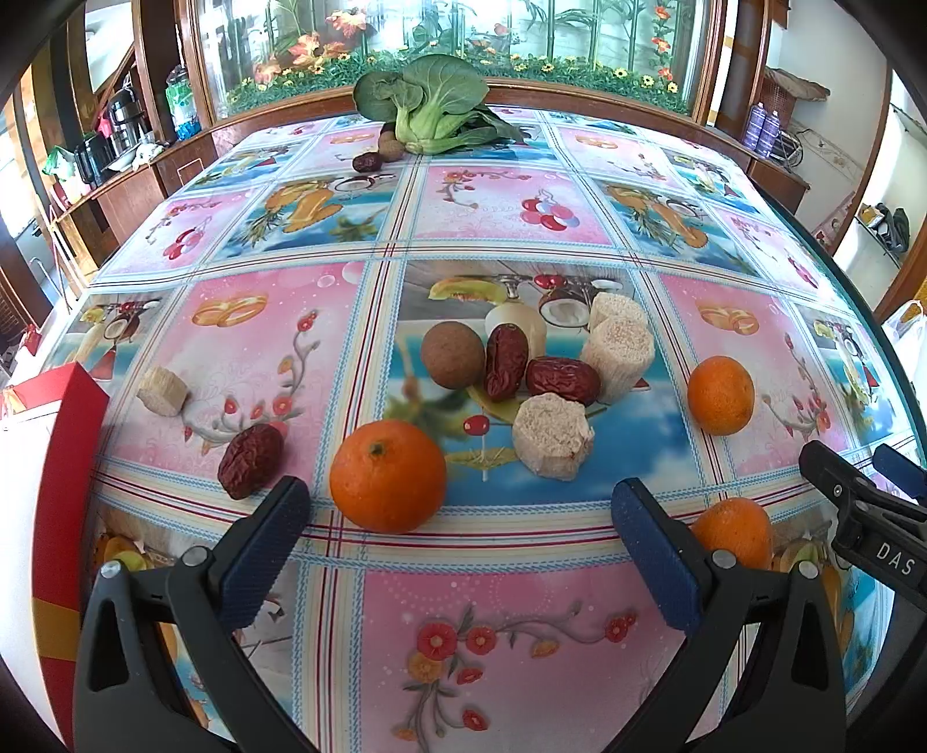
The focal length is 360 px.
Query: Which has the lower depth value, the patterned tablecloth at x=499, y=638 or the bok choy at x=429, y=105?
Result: The patterned tablecloth.
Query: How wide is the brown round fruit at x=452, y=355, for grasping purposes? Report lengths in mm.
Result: ~23 mm.
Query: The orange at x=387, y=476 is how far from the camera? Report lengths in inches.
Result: ~3.3 in.
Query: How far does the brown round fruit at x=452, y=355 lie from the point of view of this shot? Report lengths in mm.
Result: ~121 mm.
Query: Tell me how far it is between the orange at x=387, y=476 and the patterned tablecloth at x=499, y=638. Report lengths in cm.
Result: ~5.7 cm.
